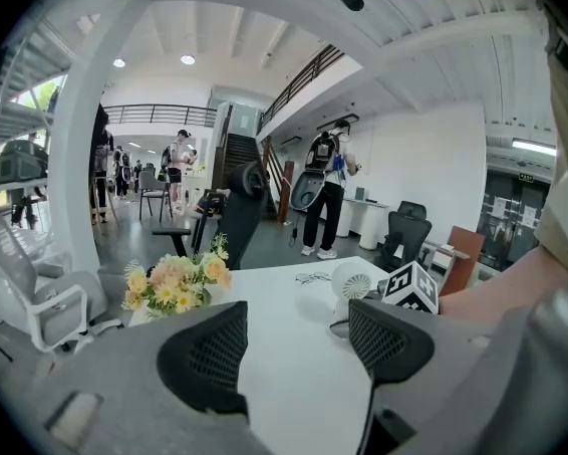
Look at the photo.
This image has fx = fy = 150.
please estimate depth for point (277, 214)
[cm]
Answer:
332.0 centimetres
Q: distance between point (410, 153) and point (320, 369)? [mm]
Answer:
2953 millimetres
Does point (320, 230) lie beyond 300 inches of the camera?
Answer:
nope
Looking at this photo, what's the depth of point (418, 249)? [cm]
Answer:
137.2 centimetres
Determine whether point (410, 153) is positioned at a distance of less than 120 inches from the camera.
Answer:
yep
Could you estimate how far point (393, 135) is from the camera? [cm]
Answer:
206.3 centimetres
